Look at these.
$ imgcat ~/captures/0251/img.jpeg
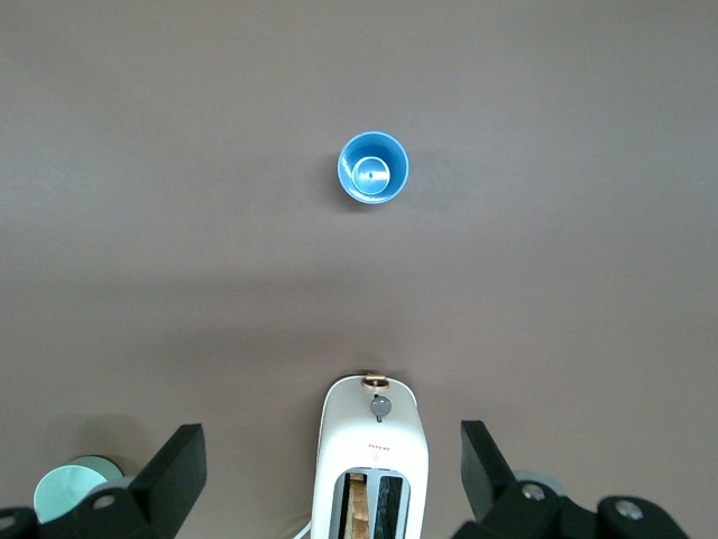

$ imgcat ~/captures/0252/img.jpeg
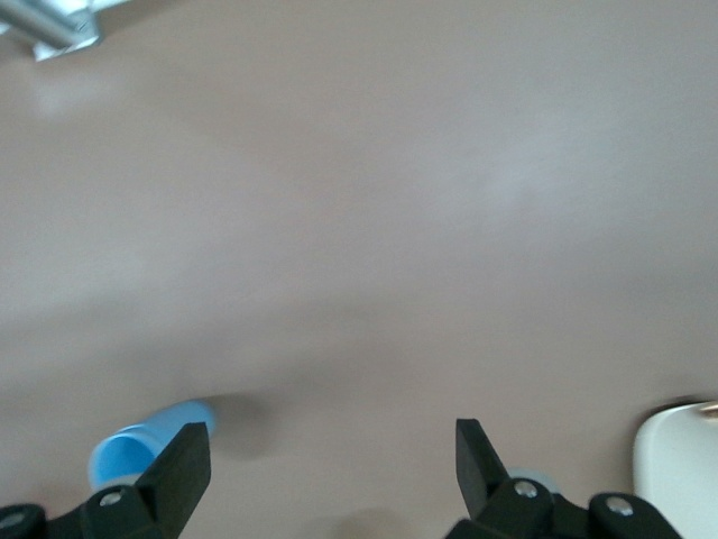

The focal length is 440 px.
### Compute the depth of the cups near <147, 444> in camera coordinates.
The depth is 43.5 centimeters.

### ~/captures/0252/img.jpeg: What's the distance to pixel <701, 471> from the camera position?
Around 39.6 centimeters.

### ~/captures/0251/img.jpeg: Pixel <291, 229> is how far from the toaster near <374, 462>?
The distance is about 32.4 centimeters.

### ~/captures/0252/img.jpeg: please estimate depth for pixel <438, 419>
That's 51.7 centimeters.

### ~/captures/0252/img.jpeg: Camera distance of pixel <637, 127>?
Depth: 46.4 centimeters.

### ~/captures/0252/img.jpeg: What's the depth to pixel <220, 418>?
It's 54.8 centimeters away.

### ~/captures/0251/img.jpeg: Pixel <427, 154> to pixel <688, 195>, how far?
My estimate is 37.6 centimeters.

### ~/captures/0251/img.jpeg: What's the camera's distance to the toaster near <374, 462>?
Estimated at 49.0 centimeters.

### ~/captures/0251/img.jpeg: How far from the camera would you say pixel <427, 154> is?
Close to 60.3 centimeters.

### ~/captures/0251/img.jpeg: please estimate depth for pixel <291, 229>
Estimated at 61.7 centimeters.

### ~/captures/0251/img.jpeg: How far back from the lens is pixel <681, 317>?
The camera is 63.4 centimeters from pixel <681, 317>.

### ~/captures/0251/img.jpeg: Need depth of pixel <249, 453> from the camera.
That's 66.4 centimeters.

